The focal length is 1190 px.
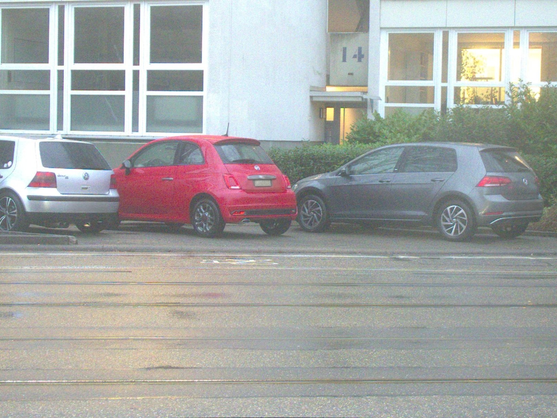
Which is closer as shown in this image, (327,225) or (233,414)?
(233,414)

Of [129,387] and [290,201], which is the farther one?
[290,201]

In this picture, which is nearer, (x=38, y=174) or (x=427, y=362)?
(x=427, y=362)

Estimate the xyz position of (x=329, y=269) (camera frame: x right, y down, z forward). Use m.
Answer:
(0.58, 0.68, 13.63)

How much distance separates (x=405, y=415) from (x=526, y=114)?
1879 centimetres

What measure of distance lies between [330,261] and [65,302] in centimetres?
491

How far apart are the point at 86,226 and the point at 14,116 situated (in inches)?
392

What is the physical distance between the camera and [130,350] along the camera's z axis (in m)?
8.35

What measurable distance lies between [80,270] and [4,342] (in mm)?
4312

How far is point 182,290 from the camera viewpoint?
1119 centimetres

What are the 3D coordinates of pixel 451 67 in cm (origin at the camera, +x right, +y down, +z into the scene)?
(443, -360, 3057)

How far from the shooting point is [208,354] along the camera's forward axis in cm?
805

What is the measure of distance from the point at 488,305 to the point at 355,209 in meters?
7.88

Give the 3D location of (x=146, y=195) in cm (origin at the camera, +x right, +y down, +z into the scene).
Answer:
(-202, -20, 1821)

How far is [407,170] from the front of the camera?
708 inches

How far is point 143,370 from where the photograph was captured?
7464 mm

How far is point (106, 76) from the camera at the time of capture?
103ft

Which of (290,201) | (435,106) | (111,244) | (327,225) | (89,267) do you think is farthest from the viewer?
(435,106)

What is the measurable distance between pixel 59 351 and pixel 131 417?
1.84m

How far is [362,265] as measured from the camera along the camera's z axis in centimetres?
1414

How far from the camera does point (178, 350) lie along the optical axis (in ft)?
27.0

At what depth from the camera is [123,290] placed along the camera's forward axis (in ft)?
36.3

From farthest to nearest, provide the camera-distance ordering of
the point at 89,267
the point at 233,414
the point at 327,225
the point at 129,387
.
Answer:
the point at 327,225
the point at 89,267
the point at 129,387
the point at 233,414
